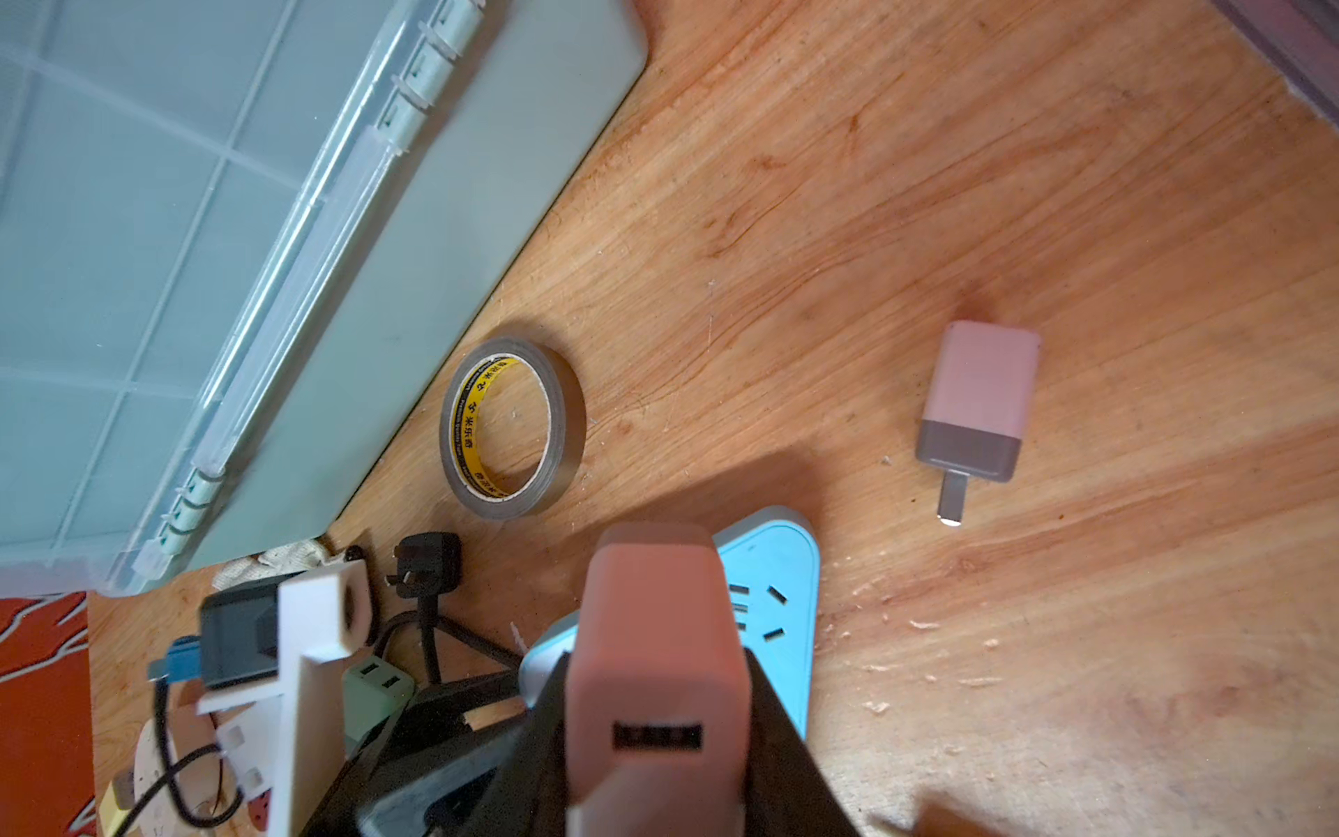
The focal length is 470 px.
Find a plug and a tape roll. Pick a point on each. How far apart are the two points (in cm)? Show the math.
Plug: at (973, 420), depth ≈ 14.5 cm
Tape roll: at (504, 353), depth ≈ 27.0 cm
Difference in the image plane ≈ 18.8 cm
Depth difference = 27.0 − 14.5 = 12.5 cm
Total distance = √(difference in the image plane² + depth difference²) = √(18.8² + 12.5²) = 22.6 cm
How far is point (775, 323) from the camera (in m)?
0.217
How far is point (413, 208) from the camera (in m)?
0.216
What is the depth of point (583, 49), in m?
0.220
